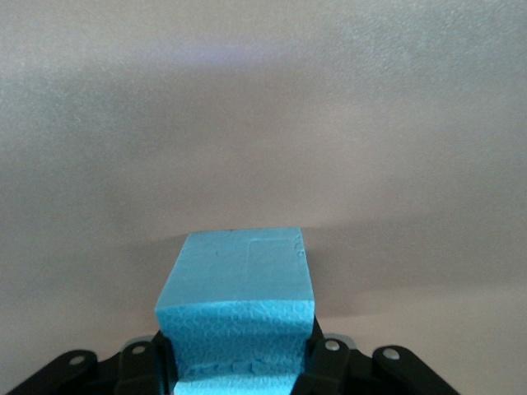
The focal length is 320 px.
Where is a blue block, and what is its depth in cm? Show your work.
Location: (235, 309)
Endpoints: (156, 312), (314, 310)
Span in the image = √((314 - 156)² + (312 - 310)²) = 158 px
Actual span ≈ 5.6 cm
Depth = focal length · actual span / span in the image = 320 · 5.6 / 158 = 11.3 cm
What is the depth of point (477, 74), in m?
0.139
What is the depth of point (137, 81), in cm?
14.3
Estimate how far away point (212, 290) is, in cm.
11.8
